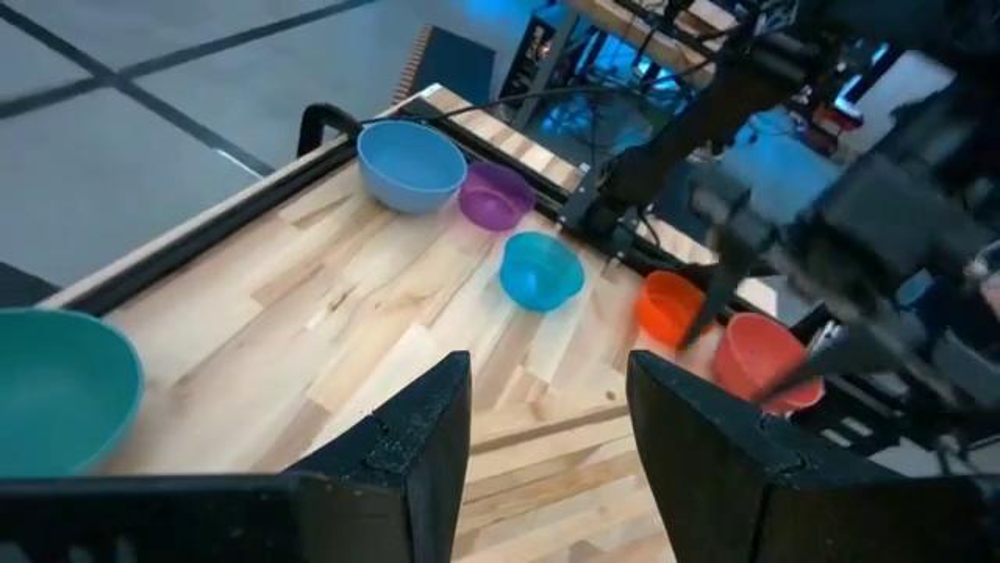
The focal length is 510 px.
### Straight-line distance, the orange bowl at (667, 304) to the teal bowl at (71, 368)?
73.0 cm

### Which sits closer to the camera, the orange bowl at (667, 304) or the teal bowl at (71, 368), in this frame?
the teal bowl

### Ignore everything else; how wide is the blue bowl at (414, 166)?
15.4 cm

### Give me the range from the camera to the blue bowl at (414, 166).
76.6 cm

